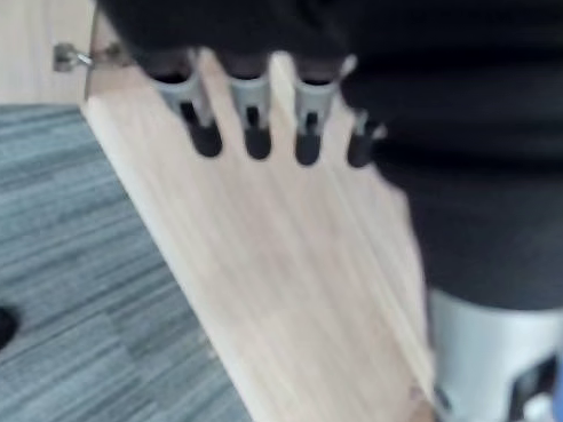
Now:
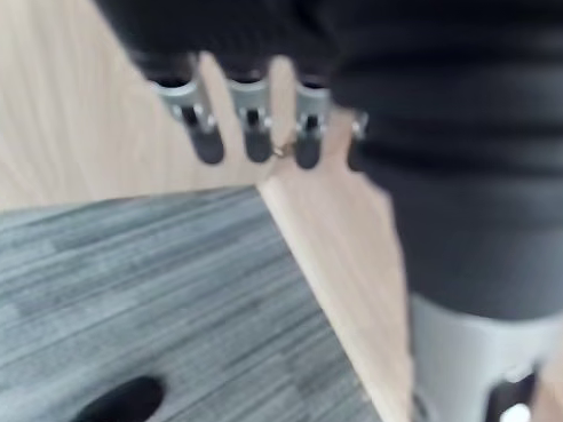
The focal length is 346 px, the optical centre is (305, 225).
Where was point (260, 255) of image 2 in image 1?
[83, 198]
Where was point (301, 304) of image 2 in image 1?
[137, 257]
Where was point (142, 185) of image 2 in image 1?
out of view
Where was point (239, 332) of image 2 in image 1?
[48, 290]
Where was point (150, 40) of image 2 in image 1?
on the gripper
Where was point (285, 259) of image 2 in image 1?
[119, 203]
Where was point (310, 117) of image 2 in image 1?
on the gripper
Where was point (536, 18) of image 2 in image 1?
on the gripper
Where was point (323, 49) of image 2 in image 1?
on the gripper
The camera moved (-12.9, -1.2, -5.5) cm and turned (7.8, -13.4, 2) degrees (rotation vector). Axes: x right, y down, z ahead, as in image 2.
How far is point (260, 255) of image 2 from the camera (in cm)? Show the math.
Same point in image 1: (83, 198)
Lens distortion: small
Without the rotation = (83, 198) rotated by (-7.8, 13.4, -2) degrees = (184, 251)
Shift in x = 184 - 260 = -76 px
Pixels from centre = 184 - 305 = -121 px
Depth = (focal length * move right - pixels from centre * move ahead) / shift = (346 * (-12.9) - (-121) * (-5.5)) / (-76) = (-4463.4 - 665.5) / (-76) = -5128.9 / (-76) = 67.5 cm
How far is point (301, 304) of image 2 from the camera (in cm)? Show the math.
Same point in image 1: (137, 257)
Lens distortion: small
Without the rotation = (137, 257) rotated by (-7.8, 13.4, -2) degrees = (228, 305)
Shift in x = 228 - 301 = -73 px
Pixels from centre = 228 - 305 = -77 px
Depth = (focal length * move right - pixels from centre * move ahead) / shift = (346 * (-12.9) - (-77) * (-5.5)) / (-73) = (-4463.4 - 423.5) / (-73) = -4886.9 / (-73) = 66.9 cm
